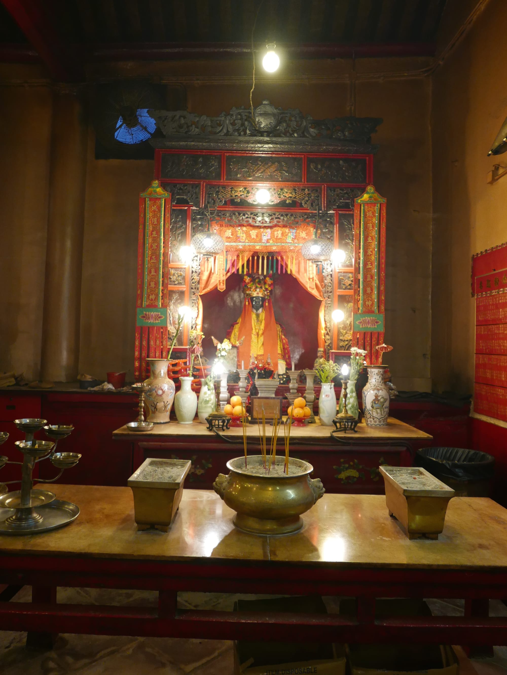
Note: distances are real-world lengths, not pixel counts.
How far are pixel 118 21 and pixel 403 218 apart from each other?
13.6 feet

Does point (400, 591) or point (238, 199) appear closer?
point (400, 591)

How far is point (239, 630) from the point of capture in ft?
4.56

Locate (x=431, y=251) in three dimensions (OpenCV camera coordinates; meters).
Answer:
(2.12, -1.02, 5.22)

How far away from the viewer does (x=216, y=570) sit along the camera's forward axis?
140cm

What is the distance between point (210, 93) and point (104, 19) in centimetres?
148

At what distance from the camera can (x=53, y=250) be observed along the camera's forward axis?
516 centimetres

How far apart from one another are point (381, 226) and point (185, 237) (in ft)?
6.50

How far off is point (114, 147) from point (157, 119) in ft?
3.51

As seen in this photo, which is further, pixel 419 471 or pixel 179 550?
pixel 419 471

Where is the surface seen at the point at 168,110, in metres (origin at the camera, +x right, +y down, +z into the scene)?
(-0.99, -2.64, 5.10)

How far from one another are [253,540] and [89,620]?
1.90ft

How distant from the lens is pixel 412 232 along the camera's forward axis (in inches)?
207

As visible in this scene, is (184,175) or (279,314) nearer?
(184,175)

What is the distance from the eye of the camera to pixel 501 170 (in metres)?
3.63

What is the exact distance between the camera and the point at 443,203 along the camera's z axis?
16.1ft

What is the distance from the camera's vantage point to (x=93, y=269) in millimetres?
5375

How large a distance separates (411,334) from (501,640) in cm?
412

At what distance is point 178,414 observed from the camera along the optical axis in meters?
3.79

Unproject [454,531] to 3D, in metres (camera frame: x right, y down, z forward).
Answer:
(0.76, 0.74, 1.67)

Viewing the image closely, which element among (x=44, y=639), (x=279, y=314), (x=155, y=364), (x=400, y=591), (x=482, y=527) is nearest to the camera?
(x=400, y=591)

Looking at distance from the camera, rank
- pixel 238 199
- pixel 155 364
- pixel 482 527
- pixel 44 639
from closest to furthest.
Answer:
pixel 482 527 → pixel 44 639 → pixel 155 364 → pixel 238 199

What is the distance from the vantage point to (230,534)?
5.24 feet
